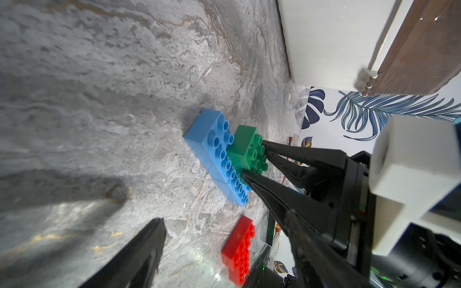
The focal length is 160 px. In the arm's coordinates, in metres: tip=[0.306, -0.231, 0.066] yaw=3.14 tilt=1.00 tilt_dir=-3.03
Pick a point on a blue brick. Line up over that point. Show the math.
Blue brick: at (209, 137)
Spot straight below the gripper: (166, 192)
Offset right in the image: about 0.031 m
Offset up in the image: about 0.036 m
Image right, in the arm's axes = (cos(yaw), sin(yaw)) = (cos(3.14), sin(3.14)) = (-1.000, 0.002)
Image up, in the arm's axes = (-sin(yaw), cos(yaw)) = (-0.002, -1.000)
Move = offset right * image right + offset up * image up = 0.031 * (-1.000, 0.002) + 0.036 * (-0.002, -1.000) = (-0.031, -0.036) m
Target = tip + move = (0.306, -0.231) + (-0.031, -0.036) = (0.275, -0.267) m
Length of the move = sqrt((-0.031)^2 + (-0.036)^2) = 0.048 m
Lined up before moving (within 0.02 m)? 0.048 >= 0.02, so no
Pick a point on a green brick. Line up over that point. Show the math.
Green brick: at (245, 151)
Spot straight below the gripper: (166, 192)
Offset right in the image: about 0.062 m
Offset up in the image: about 0.016 m
Image right, in the arm's axes = (cos(yaw), sin(yaw)) = (cos(3.14), sin(3.14)) = (-1.000, 0.002)
Image up, in the arm's axes = (-sin(yaw), cos(yaw)) = (-0.002, -1.000)
Move = offset right * image right + offset up * image up = 0.062 * (-1.000, 0.002) + 0.016 * (-0.002, -1.000) = (-0.062, -0.016) m
Target = tip + move = (0.306, -0.231) + (-0.062, -0.016) = (0.244, -0.247) m
Length of the move = sqrt((-0.062)^2 + (-0.016)^2) = 0.064 m
Lined up before moving (within 0.02 m)? 0.064 >= 0.02, so no
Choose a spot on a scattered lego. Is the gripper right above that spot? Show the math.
Scattered lego: at (234, 252)
Spot straight below the gripper: (166, 192)
Offset right in the image: about 0.076 m
Offset up in the image: about -0.142 m
Image right, in the arm's axes = (cos(yaw), sin(yaw)) = (cos(3.14), sin(3.14)) = (-1.000, 0.002)
Image up, in the arm's axes = (-sin(yaw), cos(yaw)) = (-0.002, -1.000)
Move = offset right * image right + offset up * image up = 0.076 * (-1.000, 0.002) + (-0.142) * (-0.002, -1.000) = (-0.076, 0.142) m
Target = tip + move = (0.306, -0.231) + (-0.076, 0.142) = (0.230, -0.089) m
Length of the move = sqrt((-0.076)^2 + 0.142^2) = 0.161 m
Lined up (within 0.02 m)? 0.161 >= 0.02, so no
